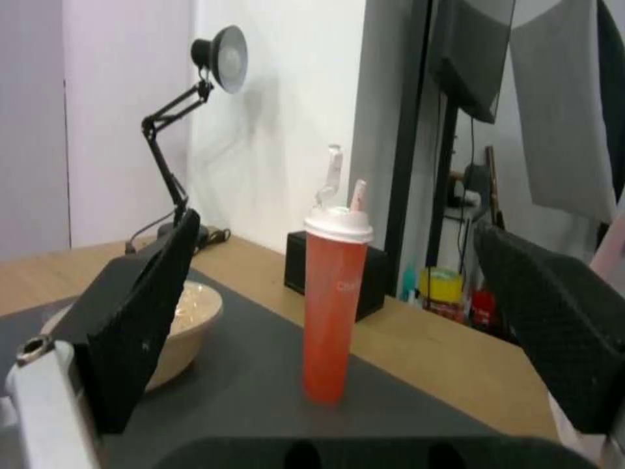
Q: Can you tell how far the cup at 335,294 is from the camera? Roughly is fine.
A: 0.39 m
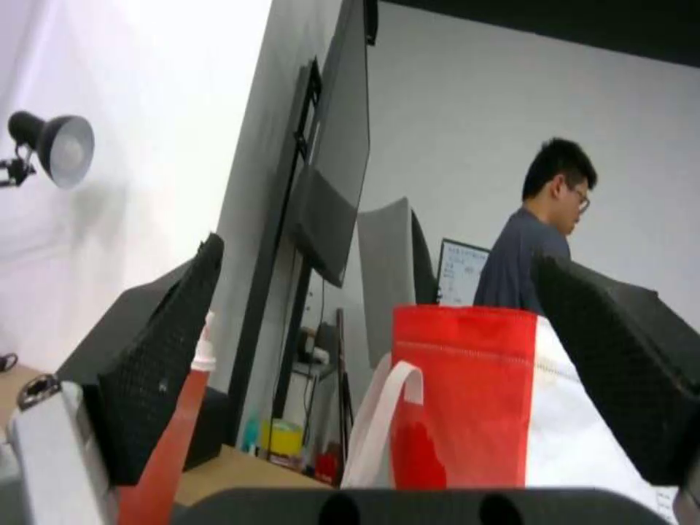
Q: Can you tell how far the point at 450,227 is from the camera? Roughly is fine.
A: 2.72 m
